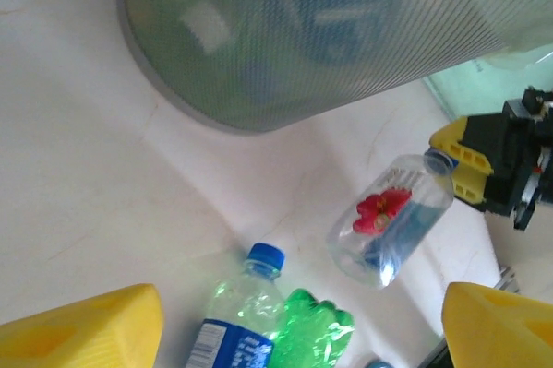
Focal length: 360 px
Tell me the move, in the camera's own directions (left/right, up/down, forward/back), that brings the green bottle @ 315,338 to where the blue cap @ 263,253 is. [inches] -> 1.6 inches to the left / 2.4 inches up / 0.8 inches forward.
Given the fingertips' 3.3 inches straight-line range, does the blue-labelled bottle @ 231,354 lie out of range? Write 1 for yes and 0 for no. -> 1
